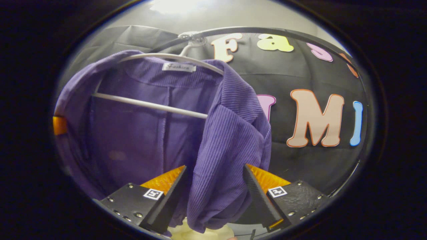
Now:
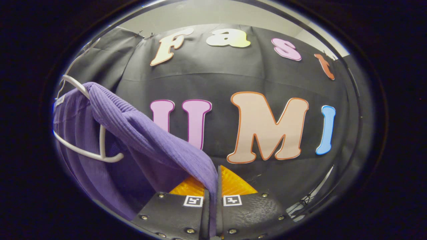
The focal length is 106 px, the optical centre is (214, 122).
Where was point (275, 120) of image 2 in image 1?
[322, 112]
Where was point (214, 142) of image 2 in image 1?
[276, 129]
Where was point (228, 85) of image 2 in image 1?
[286, 83]
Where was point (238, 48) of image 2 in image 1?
[286, 52]
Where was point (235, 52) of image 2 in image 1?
[284, 55]
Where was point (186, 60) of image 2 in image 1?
[247, 62]
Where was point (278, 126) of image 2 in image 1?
[323, 117]
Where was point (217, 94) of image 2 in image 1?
[278, 90]
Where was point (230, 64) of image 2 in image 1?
[284, 66]
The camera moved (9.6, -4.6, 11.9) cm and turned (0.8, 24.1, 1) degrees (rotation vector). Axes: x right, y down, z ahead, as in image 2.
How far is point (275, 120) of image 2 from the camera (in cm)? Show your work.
Match in image 1: (322, 112)
Lens distortion: too large to triangulate
Depth by eye ≈ 34.8 cm
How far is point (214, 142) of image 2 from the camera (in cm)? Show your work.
Match in image 1: (276, 129)
Lens distortion: too large to triangulate
Depth by eye ≈ 38.1 cm
